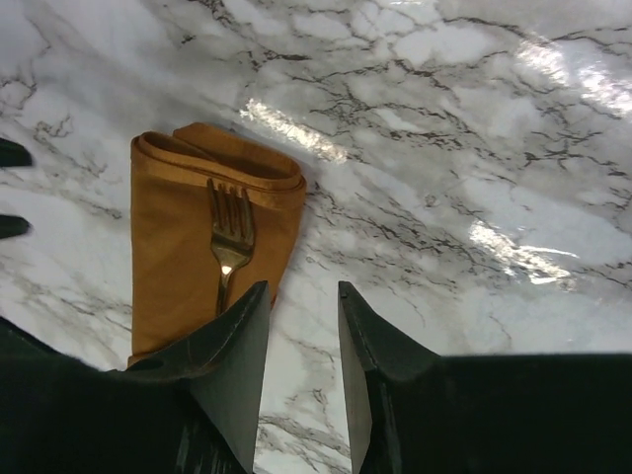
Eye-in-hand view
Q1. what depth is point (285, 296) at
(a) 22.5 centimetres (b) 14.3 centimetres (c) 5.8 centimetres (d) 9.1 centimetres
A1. (a)

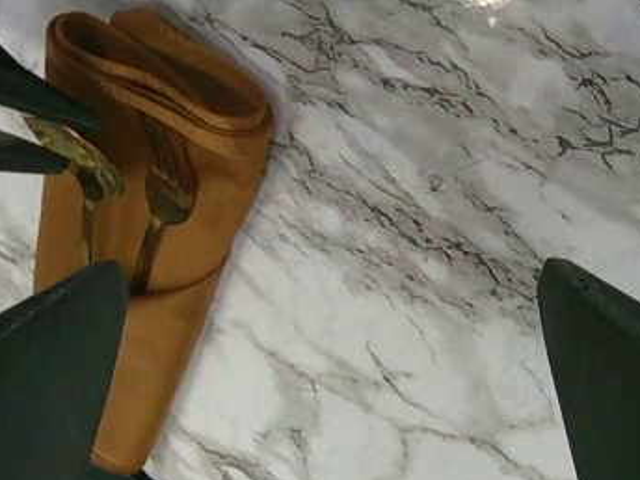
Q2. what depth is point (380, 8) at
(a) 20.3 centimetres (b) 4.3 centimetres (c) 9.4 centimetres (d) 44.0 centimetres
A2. (a)

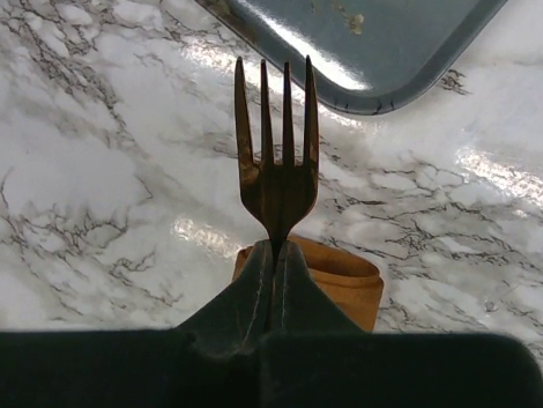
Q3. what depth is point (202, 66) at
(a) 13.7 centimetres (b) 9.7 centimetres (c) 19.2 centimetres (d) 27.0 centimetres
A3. (d)

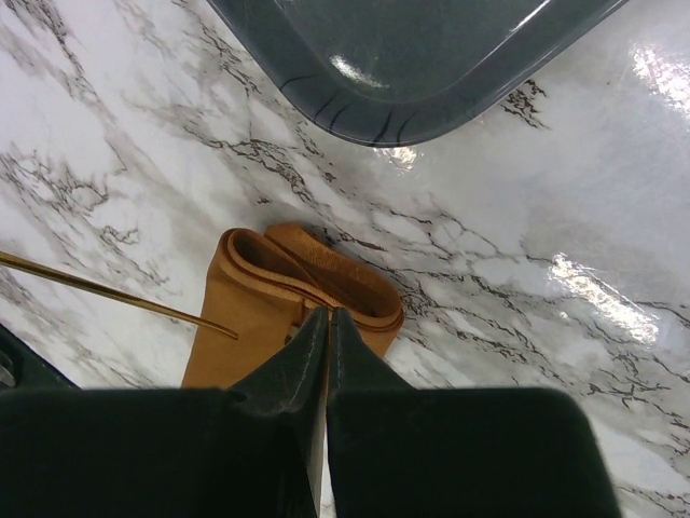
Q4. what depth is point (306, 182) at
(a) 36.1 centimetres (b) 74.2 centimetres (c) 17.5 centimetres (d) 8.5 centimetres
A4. (c)

